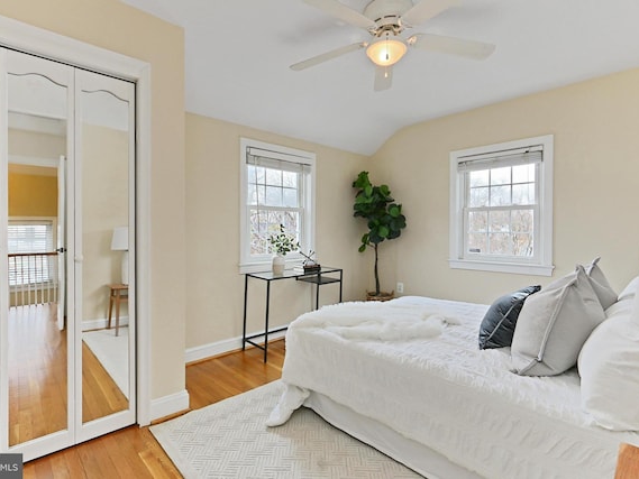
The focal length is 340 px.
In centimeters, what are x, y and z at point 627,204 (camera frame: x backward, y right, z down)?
(-296, 255, -29)

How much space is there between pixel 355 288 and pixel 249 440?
9.71 feet

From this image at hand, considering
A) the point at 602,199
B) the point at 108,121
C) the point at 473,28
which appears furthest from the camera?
the point at 602,199

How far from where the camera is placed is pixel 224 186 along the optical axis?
3312mm

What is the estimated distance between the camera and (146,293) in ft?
6.85

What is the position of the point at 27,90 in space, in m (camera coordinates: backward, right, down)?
(-1.71, -1.52, -0.78)

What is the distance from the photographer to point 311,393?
7.28 ft

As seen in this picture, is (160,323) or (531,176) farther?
(531,176)

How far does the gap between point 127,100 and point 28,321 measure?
1.37 metres

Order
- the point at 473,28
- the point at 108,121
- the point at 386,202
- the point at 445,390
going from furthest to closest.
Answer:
the point at 386,202 > the point at 473,28 > the point at 108,121 > the point at 445,390

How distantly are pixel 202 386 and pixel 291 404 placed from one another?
88cm

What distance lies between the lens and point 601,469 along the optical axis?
117 cm

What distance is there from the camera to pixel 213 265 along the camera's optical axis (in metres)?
3.26

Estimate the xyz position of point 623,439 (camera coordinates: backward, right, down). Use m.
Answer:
(-1.16, 0.99, 0.65)

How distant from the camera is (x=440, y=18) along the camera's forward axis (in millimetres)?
2325

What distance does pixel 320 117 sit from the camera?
3745 mm

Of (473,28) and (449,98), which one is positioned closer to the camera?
(473,28)

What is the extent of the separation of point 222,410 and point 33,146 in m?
1.94

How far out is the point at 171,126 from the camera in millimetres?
2181

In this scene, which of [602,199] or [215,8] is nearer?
[215,8]

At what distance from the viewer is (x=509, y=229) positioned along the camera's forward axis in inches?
145

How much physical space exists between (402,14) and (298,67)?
68cm

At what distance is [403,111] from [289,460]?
3532mm
